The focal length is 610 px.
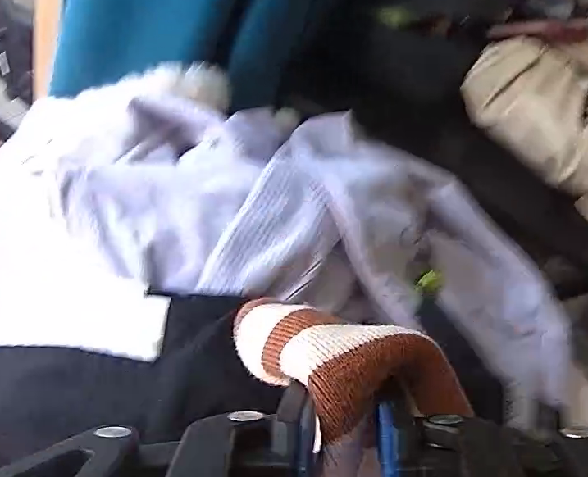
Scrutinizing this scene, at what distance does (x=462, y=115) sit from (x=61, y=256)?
1.594 feet

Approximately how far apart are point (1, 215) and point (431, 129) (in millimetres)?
443

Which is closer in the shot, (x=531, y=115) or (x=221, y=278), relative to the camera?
(x=221, y=278)

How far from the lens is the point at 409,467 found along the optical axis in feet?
0.31

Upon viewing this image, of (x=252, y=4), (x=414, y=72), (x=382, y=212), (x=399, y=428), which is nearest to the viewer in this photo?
(x=399, y=428)

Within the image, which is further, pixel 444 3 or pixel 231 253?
pixel 444 3

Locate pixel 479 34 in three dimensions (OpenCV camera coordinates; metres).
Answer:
(0.209, -0.235, 0.652)

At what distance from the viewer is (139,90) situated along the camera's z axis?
48.8cm

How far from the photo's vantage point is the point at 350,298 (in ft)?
1.15

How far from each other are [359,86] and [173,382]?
0.48 meters

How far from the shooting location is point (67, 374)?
29.0cm

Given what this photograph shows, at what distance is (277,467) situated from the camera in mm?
93

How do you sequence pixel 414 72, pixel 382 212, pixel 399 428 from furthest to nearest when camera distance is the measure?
1. pixel 414 72
2. pixel 382 212
3. pixel 399 428

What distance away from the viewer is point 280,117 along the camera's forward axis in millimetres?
565

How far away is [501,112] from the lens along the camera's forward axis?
61.7cm

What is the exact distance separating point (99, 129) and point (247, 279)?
20.1 cm

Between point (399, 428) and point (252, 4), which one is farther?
point (252, 4)

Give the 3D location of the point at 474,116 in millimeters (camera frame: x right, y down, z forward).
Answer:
(203, -139, 666)

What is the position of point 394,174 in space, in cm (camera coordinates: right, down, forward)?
(7.3, -4.6, 43.9)

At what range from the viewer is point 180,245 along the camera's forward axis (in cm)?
35.7

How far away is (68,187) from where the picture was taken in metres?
0.39

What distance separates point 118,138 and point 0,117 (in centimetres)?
124.5

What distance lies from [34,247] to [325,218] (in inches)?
7.48
